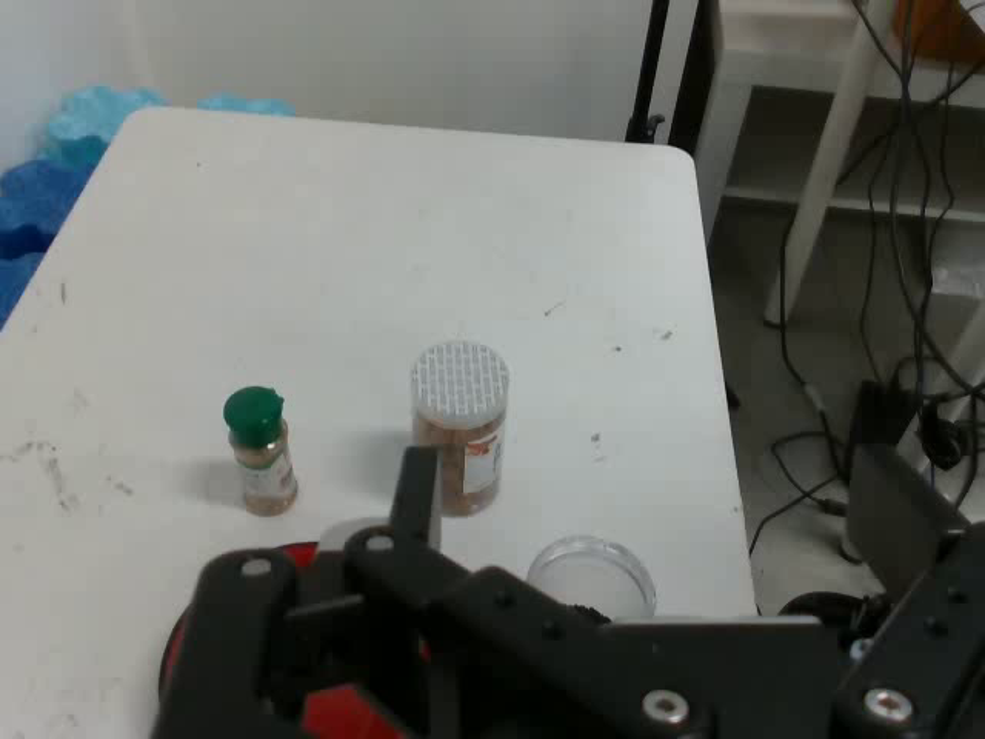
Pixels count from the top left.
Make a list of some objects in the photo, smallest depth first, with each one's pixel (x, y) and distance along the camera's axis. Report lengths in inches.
- clear plastic lid: [607, 578]; 17.4 in
- clear plastic jar: [459, 388]; 23.3 in
- green-capped spice bottle: [254, 419]; 23.3 in
- clear plastic lid: [462, 384]; 23.4 in
- white desk: [207, 256]; 33.0 in
- blue plastic bag: [16, 276]; 36.6 in
- blue plastic bag: [37, 197]; 38.6 in
- blue plastic bag: [86, 122]; 41.6 in
- black metal stand: [642, 127]; 44.0 in
- white desk: [816, 45]; 51.2 in
- black power adapter: [882, 414]; 55.1 in

